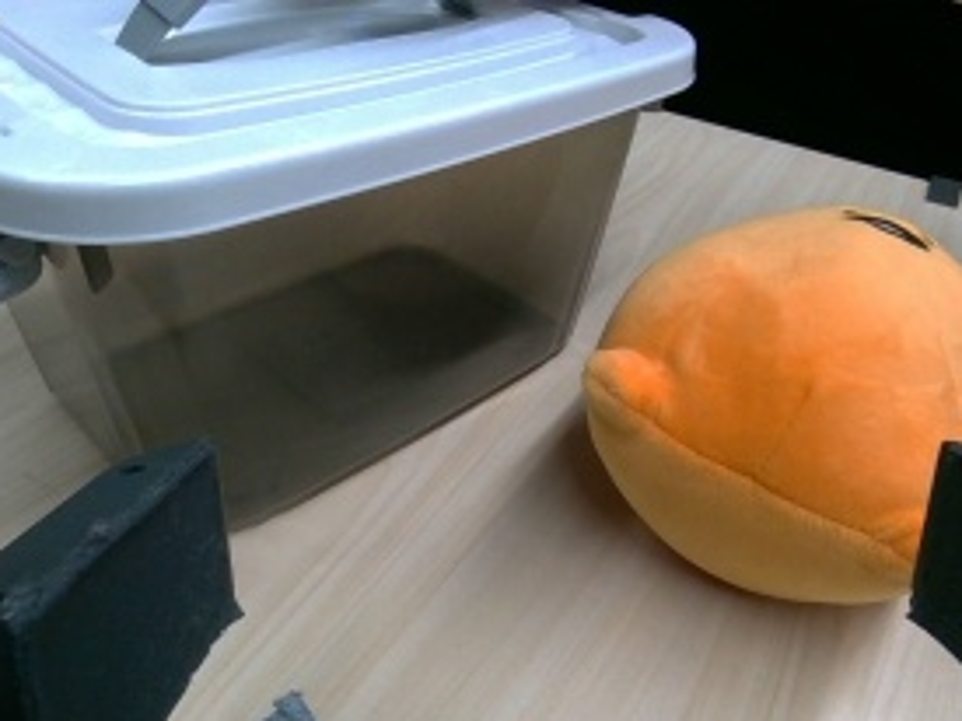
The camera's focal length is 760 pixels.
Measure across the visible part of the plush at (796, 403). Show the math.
Real size ≈ 12.3 cm
Edges: (677, 552), (929, 238)
Size in the image = √((929 - 677)² + (552 - 238)²) = 403 px
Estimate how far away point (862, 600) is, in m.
0.208
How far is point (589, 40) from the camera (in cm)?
25.3
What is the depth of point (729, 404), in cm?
19.9
